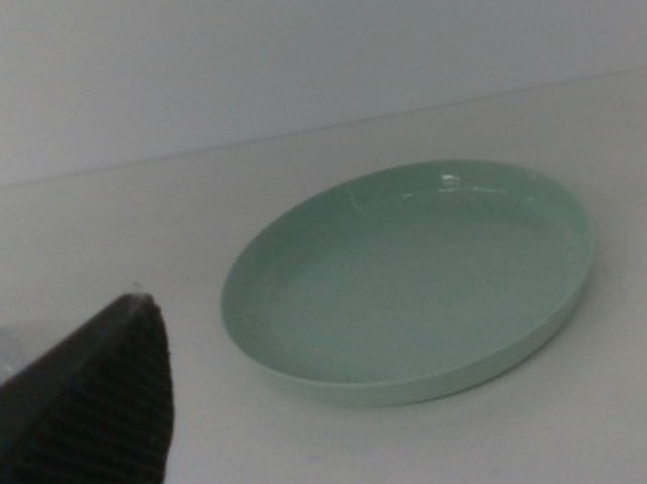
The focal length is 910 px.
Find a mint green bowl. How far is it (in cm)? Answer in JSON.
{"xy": [408, 283], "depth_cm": 45.2}
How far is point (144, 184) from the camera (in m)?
0.634
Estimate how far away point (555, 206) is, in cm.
47.1
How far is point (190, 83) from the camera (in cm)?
64.2
